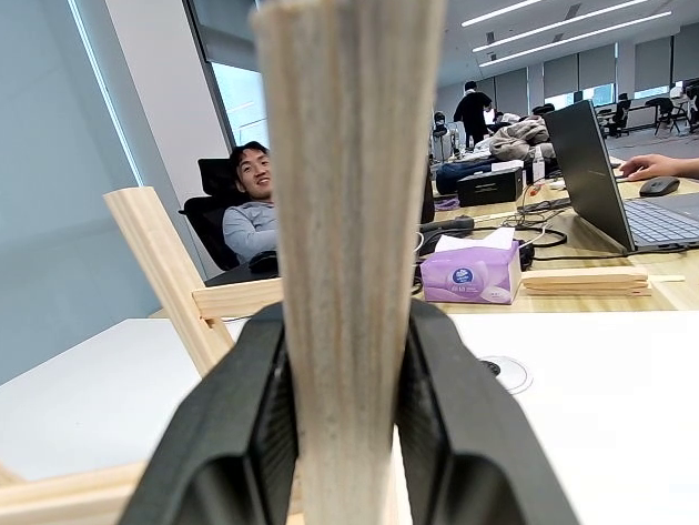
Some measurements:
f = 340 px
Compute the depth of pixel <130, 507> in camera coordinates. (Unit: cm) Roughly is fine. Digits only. 4
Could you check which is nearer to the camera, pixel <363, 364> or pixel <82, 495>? pixel <363, 364>
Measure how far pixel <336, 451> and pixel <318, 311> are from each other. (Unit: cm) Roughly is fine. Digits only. 4
